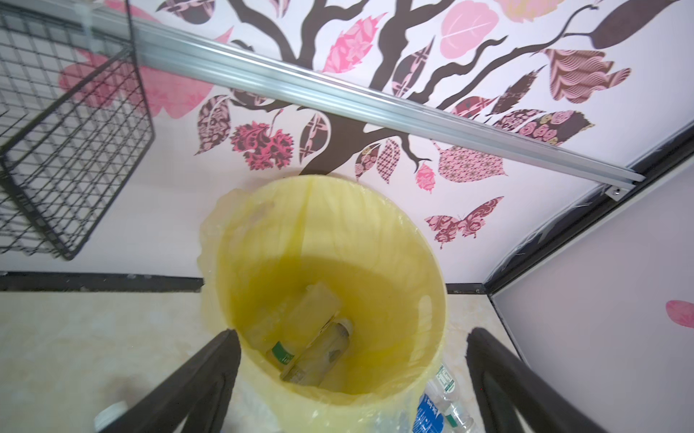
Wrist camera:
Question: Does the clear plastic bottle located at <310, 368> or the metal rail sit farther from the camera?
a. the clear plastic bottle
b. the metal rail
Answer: a

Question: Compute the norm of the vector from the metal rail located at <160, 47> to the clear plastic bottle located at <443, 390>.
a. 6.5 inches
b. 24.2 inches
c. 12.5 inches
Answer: b

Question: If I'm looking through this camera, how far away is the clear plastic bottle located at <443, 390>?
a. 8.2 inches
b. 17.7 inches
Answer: b

